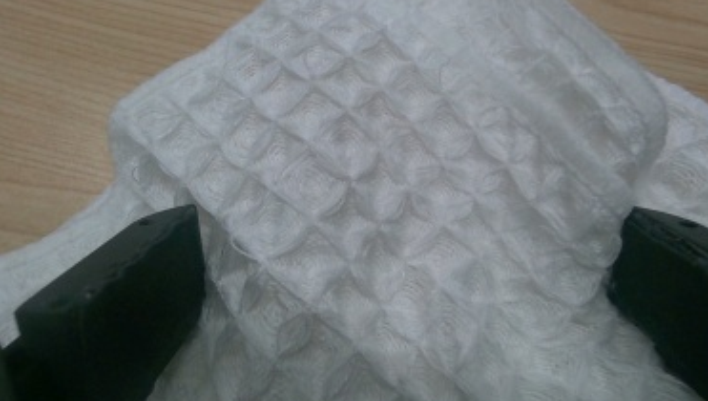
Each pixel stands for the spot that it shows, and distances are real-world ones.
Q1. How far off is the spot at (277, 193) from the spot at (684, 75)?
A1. About 0.121 metres.

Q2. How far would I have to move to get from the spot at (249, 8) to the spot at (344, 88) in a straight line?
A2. About 0.055 metres.

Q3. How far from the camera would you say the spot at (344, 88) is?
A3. About 0.095 metres.

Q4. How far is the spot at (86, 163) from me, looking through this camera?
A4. About 0.111 metres.

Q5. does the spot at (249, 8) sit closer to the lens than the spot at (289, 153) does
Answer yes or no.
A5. No.

